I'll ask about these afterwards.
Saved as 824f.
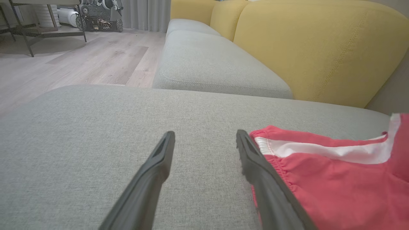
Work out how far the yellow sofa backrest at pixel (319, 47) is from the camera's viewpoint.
0.57 m
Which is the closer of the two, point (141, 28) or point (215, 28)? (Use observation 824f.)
point (215, 28)
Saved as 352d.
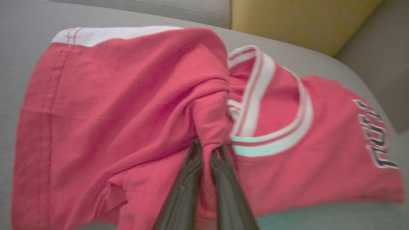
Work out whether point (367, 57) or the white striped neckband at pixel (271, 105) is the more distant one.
point (367, 57)
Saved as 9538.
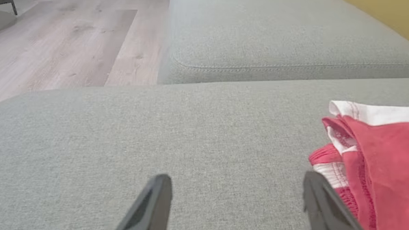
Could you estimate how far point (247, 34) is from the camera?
0.70 m
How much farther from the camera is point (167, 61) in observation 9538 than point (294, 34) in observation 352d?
0.30 m
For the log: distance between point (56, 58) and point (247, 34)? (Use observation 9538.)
1.19 m
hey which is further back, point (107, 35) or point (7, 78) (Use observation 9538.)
point (107, 35)
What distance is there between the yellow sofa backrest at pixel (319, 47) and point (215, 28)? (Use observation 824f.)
1.77 m
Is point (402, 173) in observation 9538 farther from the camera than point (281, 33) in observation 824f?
no
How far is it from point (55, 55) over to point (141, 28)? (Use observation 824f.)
2.14 m
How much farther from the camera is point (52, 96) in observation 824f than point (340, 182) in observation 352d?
0.17 m
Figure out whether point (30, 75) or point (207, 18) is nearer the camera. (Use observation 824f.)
point (30, 75)
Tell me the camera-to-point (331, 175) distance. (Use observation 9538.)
0.22 m
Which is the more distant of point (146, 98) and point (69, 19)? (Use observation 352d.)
point (69, 19)
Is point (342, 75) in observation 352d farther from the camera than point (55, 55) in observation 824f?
no
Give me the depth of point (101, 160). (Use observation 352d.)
0.11 m
